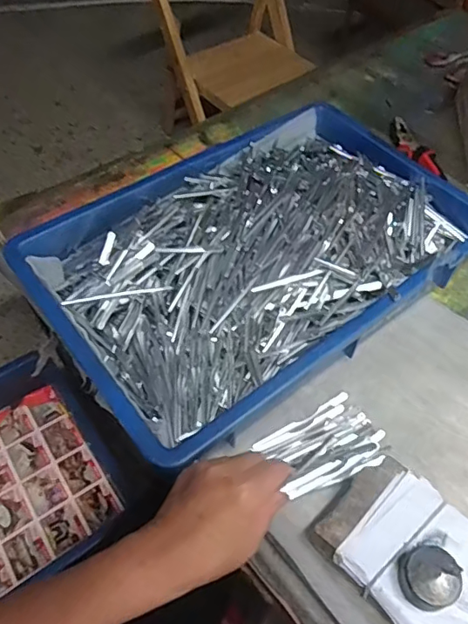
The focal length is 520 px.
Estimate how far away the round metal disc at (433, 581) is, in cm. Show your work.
Edges: (430, 543), (430, 611)
Real span ≈ 4.7 cm
Span in pixels = 611 - 543 = 68 px
Distance from the camera = focal length · real span / span in pixels = 520 · 4.7 / 68 = 35.9 cm
